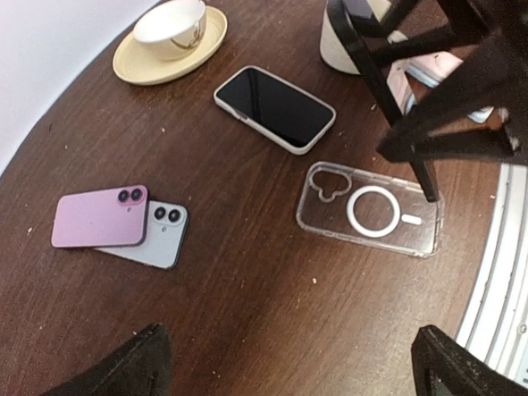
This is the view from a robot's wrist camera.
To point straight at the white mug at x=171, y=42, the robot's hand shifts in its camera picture up.
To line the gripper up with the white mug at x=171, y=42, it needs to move 16.9 centimetres left.
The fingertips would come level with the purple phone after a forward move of 19.8 centimetres.
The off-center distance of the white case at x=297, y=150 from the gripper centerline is 0.6 centimetres right.
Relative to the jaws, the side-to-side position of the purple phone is 21.2 centimetres left.
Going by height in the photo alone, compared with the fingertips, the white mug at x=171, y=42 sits higher.
